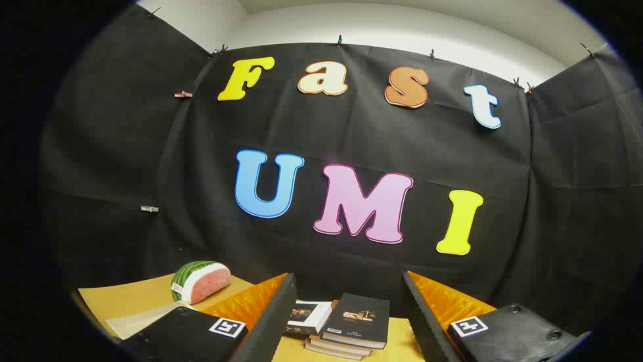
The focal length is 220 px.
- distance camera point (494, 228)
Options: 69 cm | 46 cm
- 69 cm
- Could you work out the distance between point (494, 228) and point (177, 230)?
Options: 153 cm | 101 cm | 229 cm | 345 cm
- 153 cm
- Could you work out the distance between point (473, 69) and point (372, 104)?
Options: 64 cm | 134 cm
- 64 cm
